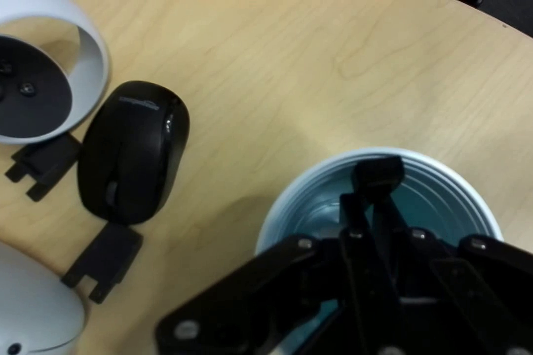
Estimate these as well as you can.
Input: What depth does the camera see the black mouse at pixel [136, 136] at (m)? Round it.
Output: 0.23 meters.
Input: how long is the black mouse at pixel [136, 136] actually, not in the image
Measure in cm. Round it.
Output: 9 centimeters.
